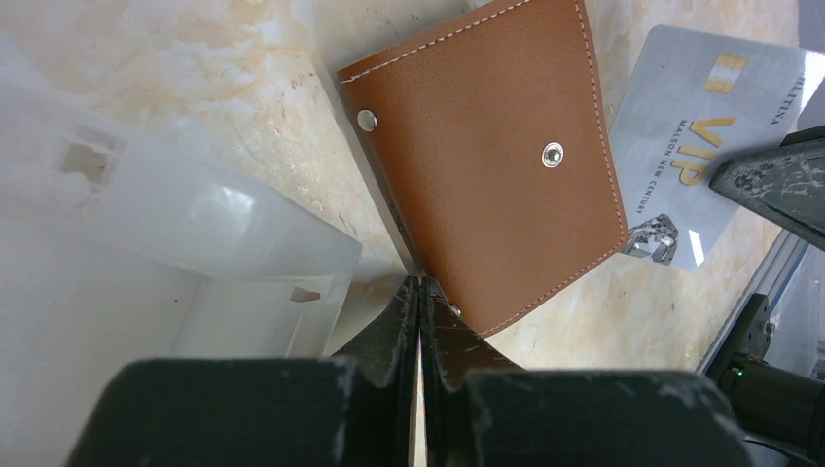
Question: Check: the brown wallet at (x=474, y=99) lies to the left of the end effector? Answer yes or no.
Answer: No.

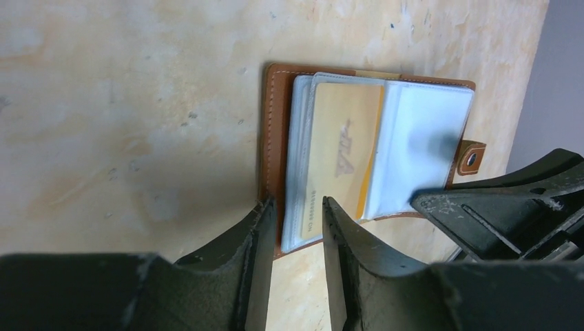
Question: Check: the gold card lies to the left of the end effector? Answer yes or no.
Answer: No.

